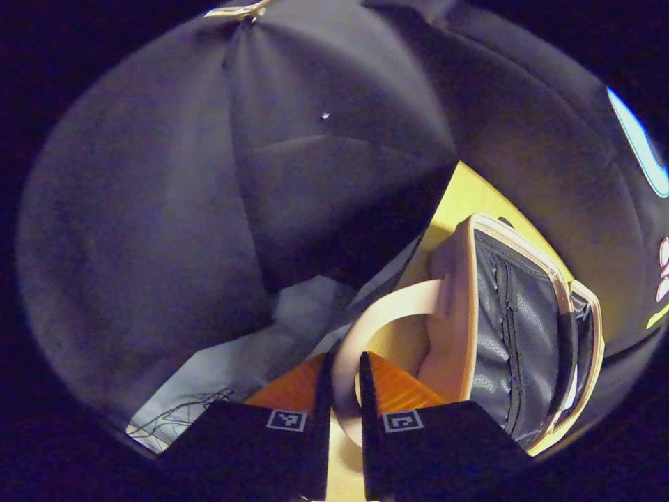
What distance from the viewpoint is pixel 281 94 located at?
0.24m

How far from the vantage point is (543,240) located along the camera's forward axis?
1.168ft

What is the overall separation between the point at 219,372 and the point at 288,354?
35.2 cm

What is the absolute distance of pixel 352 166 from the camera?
426 mm

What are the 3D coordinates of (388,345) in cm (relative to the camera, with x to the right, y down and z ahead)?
(4.3, 8.8, 16.6)

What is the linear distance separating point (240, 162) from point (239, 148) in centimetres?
2.8

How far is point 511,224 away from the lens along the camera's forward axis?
334 millimetres

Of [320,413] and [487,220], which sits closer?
[320,413]

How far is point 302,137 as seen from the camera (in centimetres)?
32.9

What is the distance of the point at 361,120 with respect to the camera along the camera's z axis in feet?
1.09

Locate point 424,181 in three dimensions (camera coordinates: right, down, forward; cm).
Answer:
(21.0, -18.8, 48.2)

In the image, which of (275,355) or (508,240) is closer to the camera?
(508,240)

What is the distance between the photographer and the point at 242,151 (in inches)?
11.38

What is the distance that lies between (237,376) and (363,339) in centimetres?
98.5

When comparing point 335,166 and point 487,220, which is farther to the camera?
point 335,166

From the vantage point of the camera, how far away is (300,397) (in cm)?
8.0

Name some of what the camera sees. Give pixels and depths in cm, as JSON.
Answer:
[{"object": "suitcase", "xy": [453, 307], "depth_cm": 14.3}, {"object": "yellow wooden table", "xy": [460, 202], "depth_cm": 32.2}, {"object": "pink loop handle", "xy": [383, 317], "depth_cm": 14.0}]

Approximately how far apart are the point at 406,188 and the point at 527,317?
423 mm
